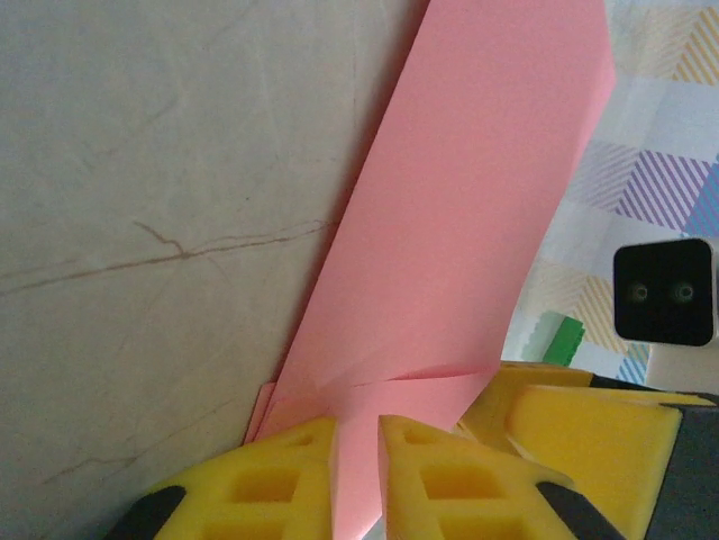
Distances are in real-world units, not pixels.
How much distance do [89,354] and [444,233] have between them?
7.9cm

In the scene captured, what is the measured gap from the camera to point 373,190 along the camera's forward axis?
0.269 ft

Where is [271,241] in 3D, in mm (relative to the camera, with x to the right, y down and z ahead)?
(-12, -4, 65)

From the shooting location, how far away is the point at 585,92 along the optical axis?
0.144 meters

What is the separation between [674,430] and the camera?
0.107 m

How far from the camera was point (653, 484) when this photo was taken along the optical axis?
0.105 meters

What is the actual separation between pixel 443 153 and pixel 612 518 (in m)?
0.096

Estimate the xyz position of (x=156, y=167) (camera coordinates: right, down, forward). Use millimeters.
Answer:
(-21, -11, 47)

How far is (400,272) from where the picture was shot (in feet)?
0.320

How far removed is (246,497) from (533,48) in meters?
0.118

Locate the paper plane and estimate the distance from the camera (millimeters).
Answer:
(472,225), 114 millimeters

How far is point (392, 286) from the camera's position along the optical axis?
9.7cm

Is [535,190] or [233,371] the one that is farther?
[535,190]

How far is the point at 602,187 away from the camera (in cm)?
35.0

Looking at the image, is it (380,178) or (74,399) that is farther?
(380,178)

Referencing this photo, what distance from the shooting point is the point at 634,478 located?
10.6cm

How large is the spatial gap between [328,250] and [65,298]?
0.042 metres

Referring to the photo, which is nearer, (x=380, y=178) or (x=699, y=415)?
(x=380, y=178)
